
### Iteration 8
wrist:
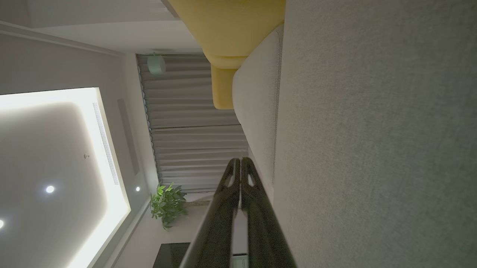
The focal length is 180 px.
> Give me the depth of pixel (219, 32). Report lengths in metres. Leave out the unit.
0.72
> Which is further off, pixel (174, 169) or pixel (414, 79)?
pixel (174, 169)
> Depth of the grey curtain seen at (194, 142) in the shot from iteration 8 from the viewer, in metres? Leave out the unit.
3.87

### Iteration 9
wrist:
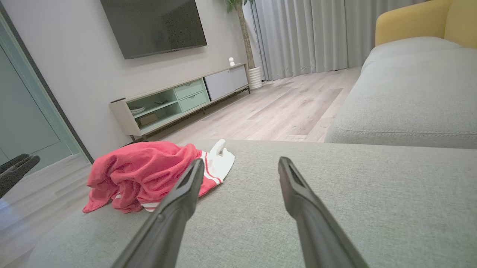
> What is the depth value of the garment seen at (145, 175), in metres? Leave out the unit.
0.28
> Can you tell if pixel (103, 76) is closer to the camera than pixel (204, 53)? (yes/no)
yes

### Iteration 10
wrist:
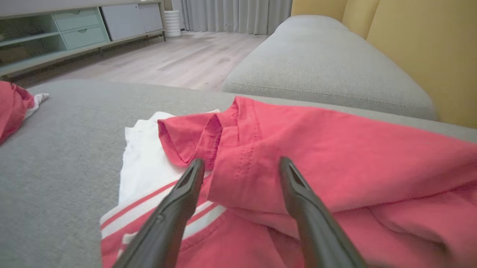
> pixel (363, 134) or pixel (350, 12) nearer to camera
pixel (363, 134)
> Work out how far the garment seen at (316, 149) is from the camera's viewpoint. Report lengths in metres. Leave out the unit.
0.12
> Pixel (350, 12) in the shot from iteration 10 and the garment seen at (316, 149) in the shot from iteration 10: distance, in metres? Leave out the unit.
2.20
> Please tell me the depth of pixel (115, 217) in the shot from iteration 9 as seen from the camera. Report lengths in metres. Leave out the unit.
0.32

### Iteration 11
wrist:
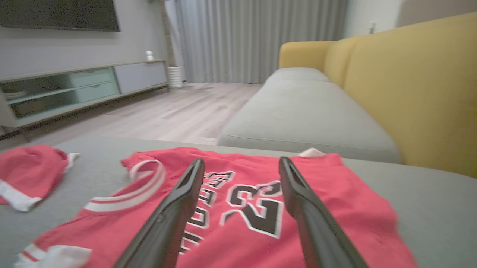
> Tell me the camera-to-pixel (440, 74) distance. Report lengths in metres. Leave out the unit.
0.42
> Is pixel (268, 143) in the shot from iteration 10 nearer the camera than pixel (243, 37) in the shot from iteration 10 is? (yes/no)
yes
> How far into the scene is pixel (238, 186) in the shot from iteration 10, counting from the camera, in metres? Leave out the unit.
0.10
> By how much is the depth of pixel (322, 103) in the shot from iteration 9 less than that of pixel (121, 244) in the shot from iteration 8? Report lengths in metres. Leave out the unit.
1.18
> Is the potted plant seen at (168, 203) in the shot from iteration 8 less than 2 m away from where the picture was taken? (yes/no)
no
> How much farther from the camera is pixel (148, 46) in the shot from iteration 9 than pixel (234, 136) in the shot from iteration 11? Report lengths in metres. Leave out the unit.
1.41
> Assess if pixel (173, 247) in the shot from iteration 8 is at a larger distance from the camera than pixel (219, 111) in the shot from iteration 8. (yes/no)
no
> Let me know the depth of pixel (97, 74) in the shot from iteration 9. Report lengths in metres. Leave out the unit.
1.76
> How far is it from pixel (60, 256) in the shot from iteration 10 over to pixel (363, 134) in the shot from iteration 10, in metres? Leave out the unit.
0.22
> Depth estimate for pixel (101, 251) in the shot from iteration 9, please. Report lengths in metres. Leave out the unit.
0.26
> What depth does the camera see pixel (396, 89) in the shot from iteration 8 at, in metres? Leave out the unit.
0.12
